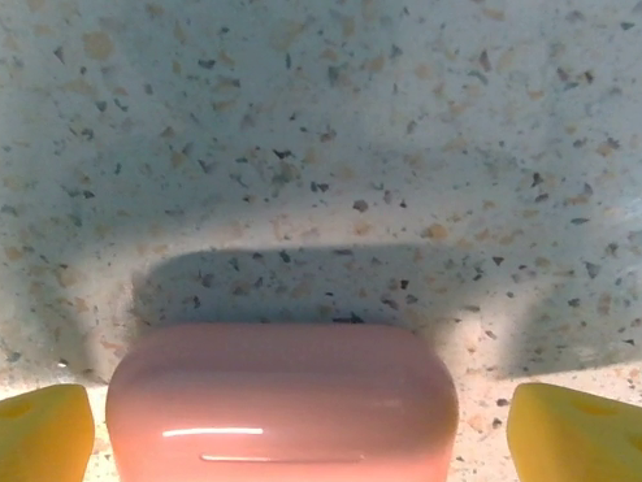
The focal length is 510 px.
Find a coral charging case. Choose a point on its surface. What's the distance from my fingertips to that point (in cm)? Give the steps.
Where the fingertips would meet: at (299, 409), depth ≈ 9.3 cm
Coral charging case: at (280, 418), depth ≈ 7.9 cm
Forward = object depth − fingertip depth = 7.9 − 9.3 = -1.4 cm
Right of the fingertips ≈ -0.3 cm
Down from the fingertips ≈ -0.4 cm
Straight-line distance = √(forward² + right² + down²) = √((-1.4)² + (-0.3)² + (-0.4)²) = 1.5 cm
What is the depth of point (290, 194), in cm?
8.5
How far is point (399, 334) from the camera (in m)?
0.088
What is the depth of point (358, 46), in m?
0.076
